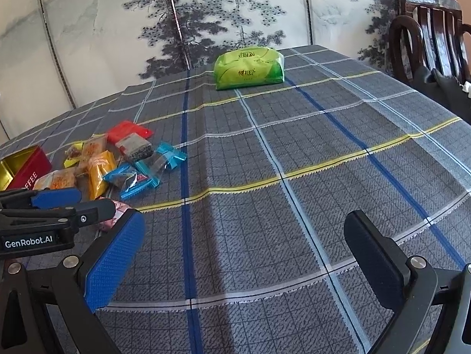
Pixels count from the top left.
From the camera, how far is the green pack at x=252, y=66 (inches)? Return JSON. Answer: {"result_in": 17.1}
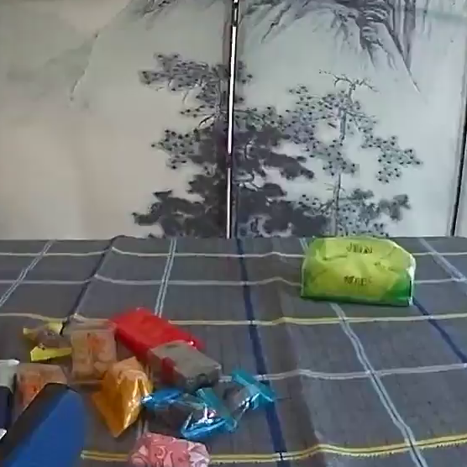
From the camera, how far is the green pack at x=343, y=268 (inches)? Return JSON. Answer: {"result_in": 24.2}
